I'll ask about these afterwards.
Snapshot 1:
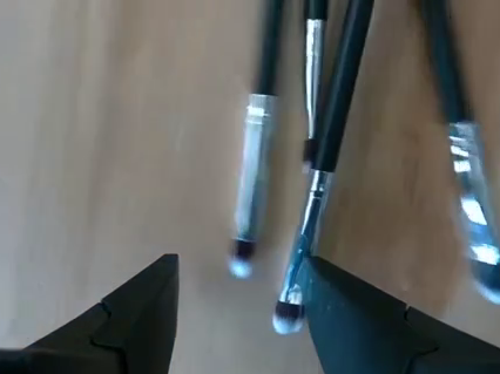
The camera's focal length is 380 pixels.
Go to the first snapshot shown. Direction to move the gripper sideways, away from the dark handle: left.
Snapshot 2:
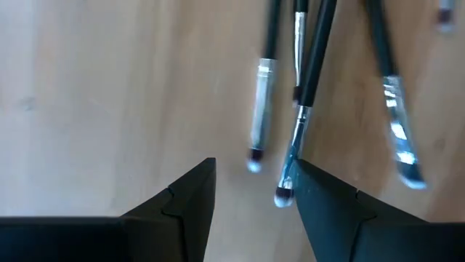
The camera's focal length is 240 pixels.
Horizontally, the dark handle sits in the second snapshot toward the right.
